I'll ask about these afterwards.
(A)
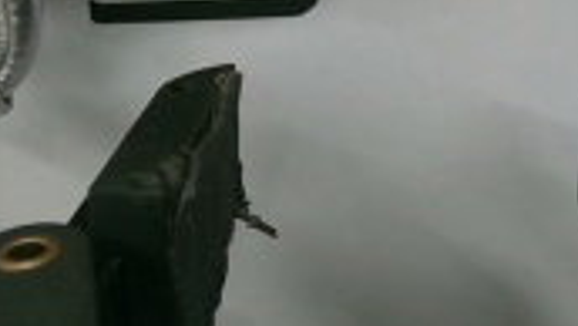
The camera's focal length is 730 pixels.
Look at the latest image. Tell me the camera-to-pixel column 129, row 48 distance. roughly 6.1 inches
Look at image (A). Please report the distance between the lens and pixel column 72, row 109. roughly 5.9 inches
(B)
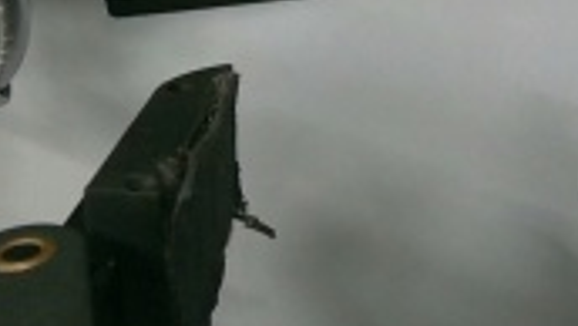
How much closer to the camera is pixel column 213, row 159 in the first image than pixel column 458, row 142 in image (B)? 1.7 inches
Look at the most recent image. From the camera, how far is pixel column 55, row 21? roughly 6.4 inches
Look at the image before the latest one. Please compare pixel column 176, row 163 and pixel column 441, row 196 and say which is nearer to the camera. pixel column 176, row 163
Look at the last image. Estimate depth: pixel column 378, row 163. roughly 5.1 inches
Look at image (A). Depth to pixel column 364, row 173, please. roughly 5.4 inches
